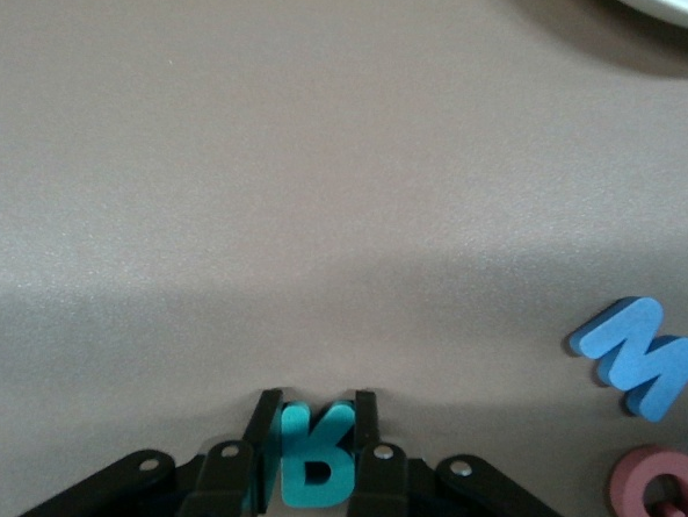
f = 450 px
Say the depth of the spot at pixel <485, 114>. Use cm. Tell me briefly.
The depth of the spot at pixel <485, 114> is 16.6 cm.
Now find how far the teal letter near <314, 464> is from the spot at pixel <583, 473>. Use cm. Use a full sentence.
The straight-line distance between the spot at pixel <583, 473> and the teal letter near <314, 464> is 9.6 cm.
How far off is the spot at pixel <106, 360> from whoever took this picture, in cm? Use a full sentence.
In camera coordinates, the spot at pixel <106, 360> has a depth of 15.8 cm.
